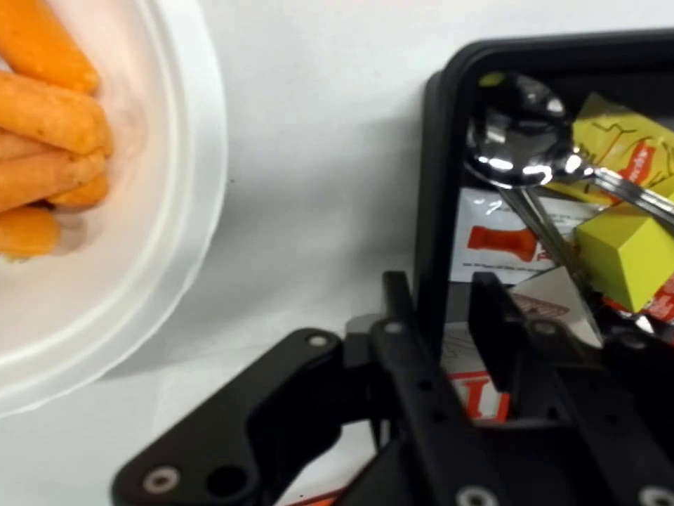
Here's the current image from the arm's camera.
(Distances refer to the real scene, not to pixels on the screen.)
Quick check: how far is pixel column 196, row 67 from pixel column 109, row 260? roughly 0.065 m
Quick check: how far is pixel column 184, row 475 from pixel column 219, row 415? roughly 0.015 m
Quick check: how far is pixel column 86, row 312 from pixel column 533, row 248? roughly 0.153 m
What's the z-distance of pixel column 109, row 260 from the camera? 0.143 m, roughly.
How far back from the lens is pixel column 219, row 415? Looks like 0.096 m.
